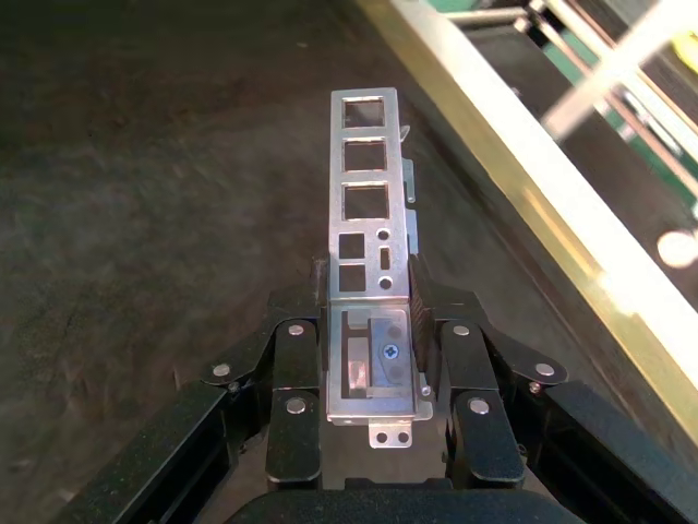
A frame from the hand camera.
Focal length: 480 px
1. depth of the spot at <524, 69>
I'd say 148.1 centimeters.
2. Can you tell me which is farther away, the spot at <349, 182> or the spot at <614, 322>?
That's the spot at <614, 322>.
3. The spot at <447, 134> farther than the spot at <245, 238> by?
11.4 centimeters farther.
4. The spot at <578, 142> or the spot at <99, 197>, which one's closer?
It looks like the spot at <99, 197> is nearer.
